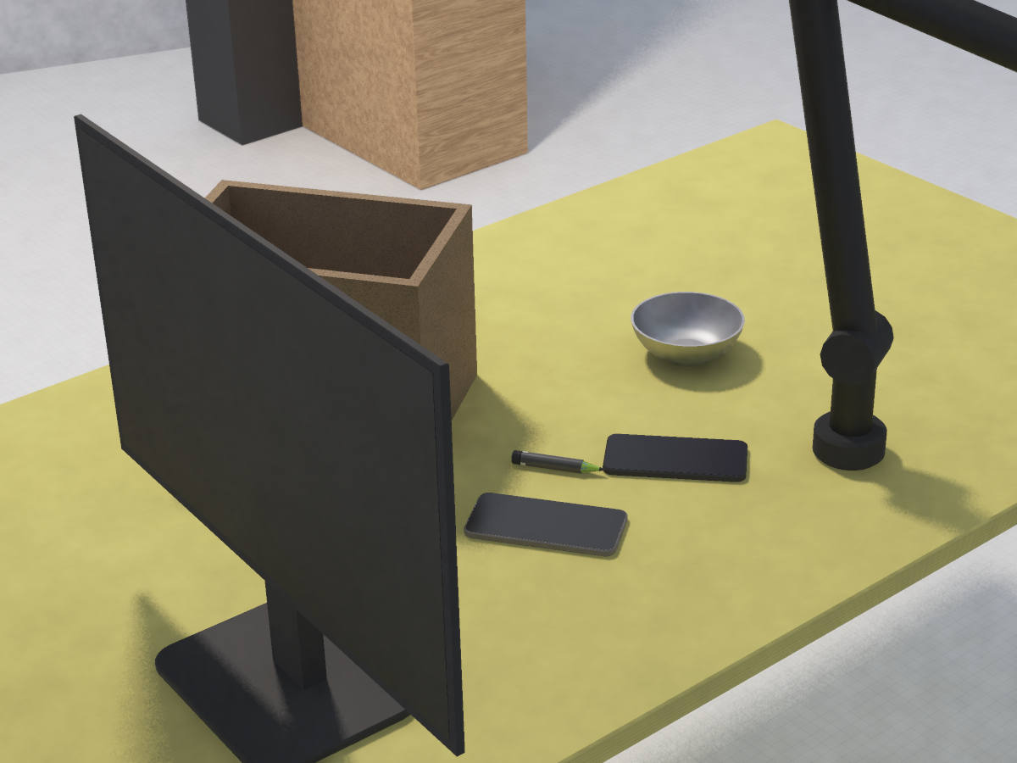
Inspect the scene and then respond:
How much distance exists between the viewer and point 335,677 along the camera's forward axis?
180.4cm

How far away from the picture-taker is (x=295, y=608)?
1719mm

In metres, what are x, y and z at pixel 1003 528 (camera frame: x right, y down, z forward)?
(0.518, 0.154, 2.044)

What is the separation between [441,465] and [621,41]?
13.256 feet

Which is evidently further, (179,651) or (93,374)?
(93,374)

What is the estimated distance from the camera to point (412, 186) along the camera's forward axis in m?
4.53

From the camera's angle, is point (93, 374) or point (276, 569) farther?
point (93, 374)

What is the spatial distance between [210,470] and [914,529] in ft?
2.39

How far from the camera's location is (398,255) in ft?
7.30

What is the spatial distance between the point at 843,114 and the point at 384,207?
1.783 feet

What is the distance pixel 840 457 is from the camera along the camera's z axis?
2.09 meters

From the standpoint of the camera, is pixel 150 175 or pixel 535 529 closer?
pixel 150 175

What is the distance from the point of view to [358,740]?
173.9 centimetres

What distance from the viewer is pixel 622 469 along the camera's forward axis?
82.65 inches

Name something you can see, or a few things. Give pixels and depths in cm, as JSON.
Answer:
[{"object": "bowl", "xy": [687, 326], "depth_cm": 236.0}, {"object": "phone", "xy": [675, 458], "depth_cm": 211.5}]

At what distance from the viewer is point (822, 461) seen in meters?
2.11

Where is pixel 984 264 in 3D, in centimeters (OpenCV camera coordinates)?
(61.1, -15.1, 250.9)

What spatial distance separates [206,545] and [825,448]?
664mm
